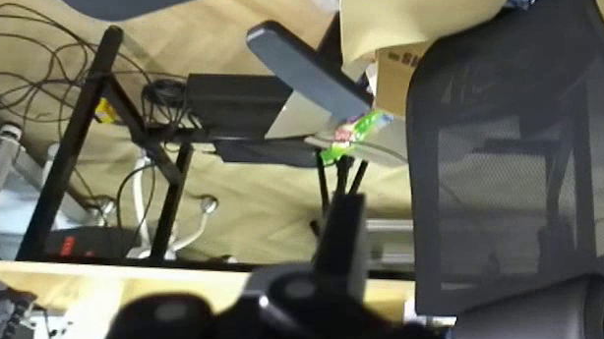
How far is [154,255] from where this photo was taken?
2.739 m

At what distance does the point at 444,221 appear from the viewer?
119.6 cm

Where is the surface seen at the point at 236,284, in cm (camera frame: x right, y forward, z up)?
(-14.7, 177.0, -27.1)

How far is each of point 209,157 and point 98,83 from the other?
2.433ft

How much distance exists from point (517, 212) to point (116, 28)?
5.213ft

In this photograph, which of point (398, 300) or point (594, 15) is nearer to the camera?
point (594, 15)

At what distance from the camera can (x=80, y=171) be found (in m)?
3.160

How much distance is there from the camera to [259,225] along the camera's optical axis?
3.420m

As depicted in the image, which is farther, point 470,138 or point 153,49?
point 153,49

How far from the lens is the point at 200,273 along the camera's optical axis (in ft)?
5.854

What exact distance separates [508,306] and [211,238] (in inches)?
104.09

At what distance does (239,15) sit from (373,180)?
881 mm

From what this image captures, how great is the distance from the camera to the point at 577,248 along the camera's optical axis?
0.978 metres

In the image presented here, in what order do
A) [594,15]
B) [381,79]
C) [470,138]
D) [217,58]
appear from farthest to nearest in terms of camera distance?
[217,58]
[381,79]
[470,138]
[594,15]

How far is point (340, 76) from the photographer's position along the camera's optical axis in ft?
4.162

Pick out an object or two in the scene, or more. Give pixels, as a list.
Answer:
- mesh chair (552, 179)

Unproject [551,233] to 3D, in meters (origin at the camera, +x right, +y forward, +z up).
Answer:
(0.365, 1.022, -0.095)

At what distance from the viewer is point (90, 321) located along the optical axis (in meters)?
2.158
